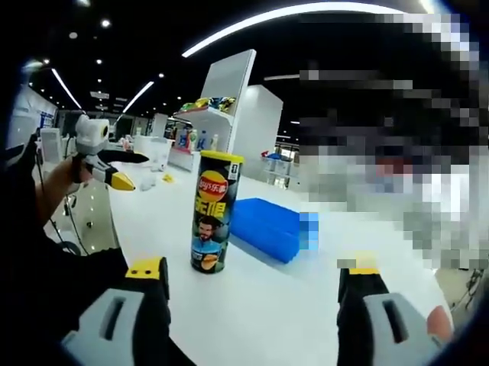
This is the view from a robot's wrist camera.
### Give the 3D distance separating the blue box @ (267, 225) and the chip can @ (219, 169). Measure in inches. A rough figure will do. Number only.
8

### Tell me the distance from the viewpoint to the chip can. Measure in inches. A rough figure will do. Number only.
8

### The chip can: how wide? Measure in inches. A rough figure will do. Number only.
2

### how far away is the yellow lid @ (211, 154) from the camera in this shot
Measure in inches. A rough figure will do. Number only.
8

